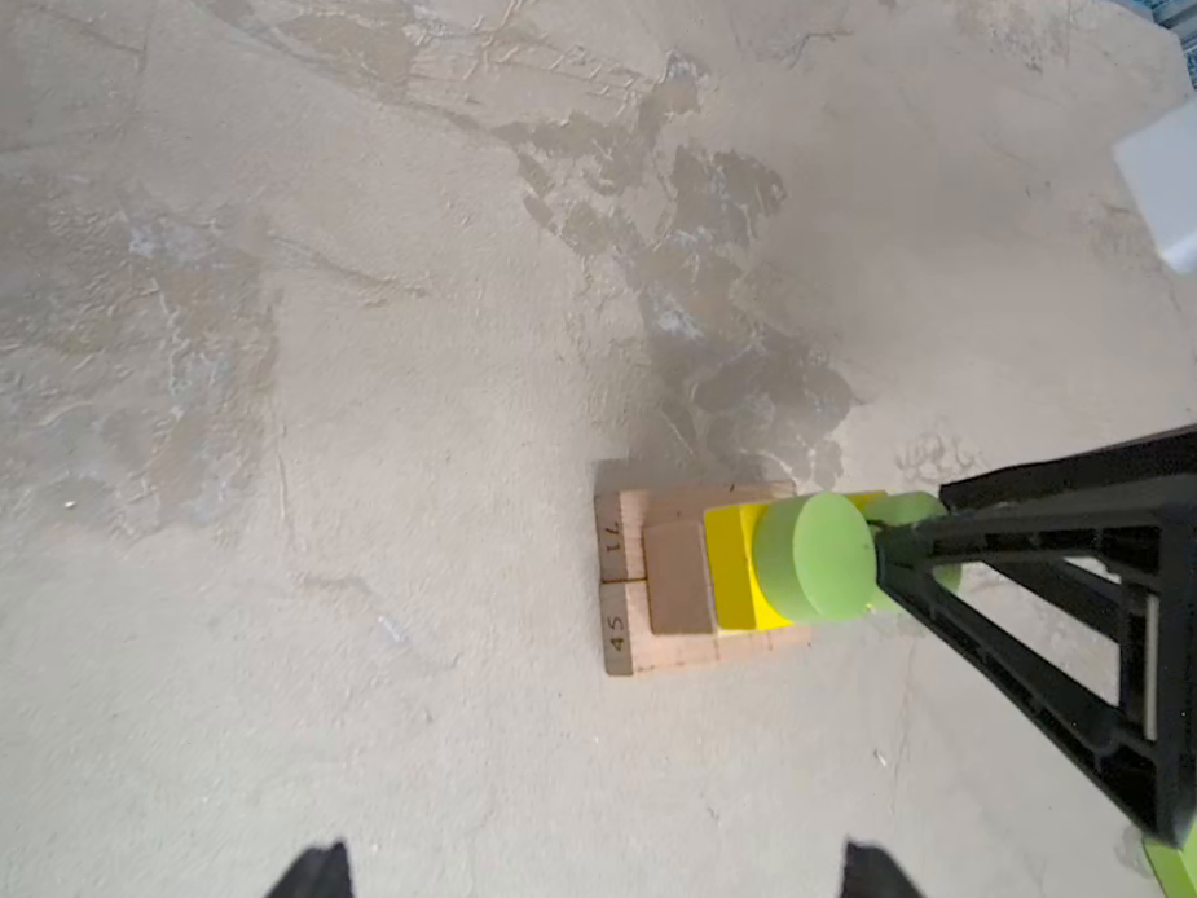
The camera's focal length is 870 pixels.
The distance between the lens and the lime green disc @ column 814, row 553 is two hundred seventeen millimetres.
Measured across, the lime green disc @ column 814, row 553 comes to thirty-three millimetres.
